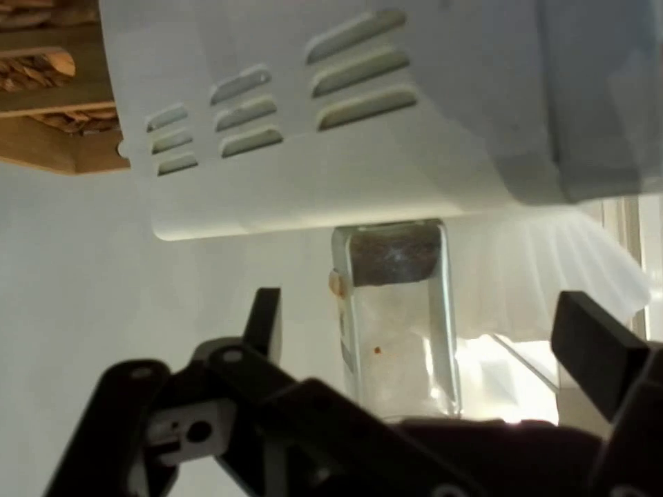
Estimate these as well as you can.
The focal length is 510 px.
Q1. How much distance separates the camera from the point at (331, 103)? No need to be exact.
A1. 155 millimetres

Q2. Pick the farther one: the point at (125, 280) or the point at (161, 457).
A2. the point at (125, 280)

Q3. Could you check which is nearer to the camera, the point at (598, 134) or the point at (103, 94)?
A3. the point at (598, 134)

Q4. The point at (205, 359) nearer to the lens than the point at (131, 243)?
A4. yes

